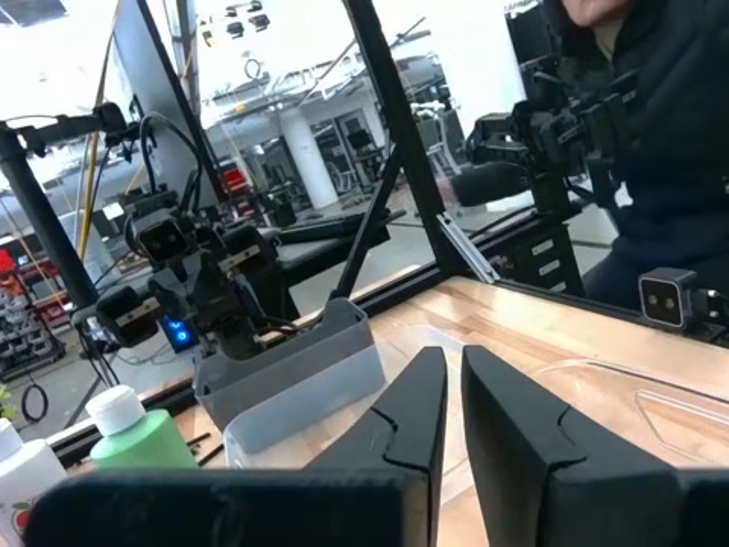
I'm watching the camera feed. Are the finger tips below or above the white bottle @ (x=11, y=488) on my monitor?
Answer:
Above.
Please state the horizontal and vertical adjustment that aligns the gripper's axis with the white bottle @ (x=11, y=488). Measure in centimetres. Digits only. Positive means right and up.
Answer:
(-32.0, -22.8)
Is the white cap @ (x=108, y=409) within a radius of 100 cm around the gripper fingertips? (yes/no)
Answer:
Yes.
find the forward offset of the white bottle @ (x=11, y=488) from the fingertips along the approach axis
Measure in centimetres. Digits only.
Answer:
20.2
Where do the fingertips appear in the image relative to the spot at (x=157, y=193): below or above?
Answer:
Below.
